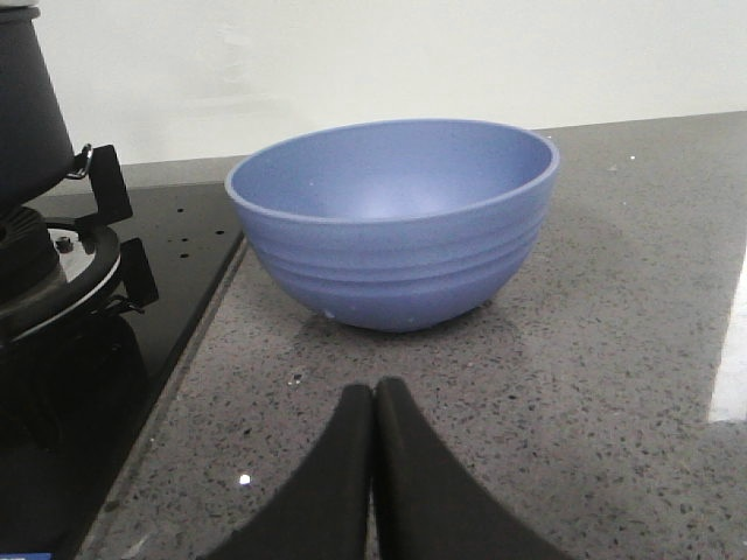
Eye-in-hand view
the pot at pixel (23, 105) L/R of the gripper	Left.
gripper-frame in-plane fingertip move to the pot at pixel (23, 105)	Left: 17 centimetres, up: 5 centimetres.
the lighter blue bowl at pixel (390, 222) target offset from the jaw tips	Right: 0 centimetres, up: 2 centimetres, forward: 9 centimetres.
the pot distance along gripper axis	19 centimetres.
